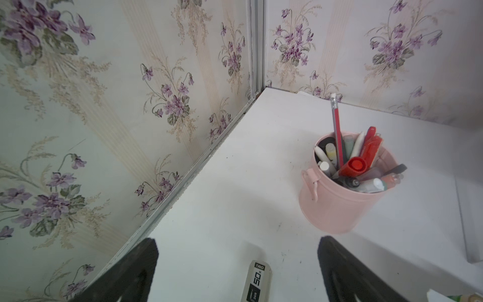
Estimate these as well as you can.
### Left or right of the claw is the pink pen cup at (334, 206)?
right

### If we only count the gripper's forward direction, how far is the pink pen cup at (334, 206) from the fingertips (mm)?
94

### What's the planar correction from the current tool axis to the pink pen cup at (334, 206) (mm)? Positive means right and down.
119, 67

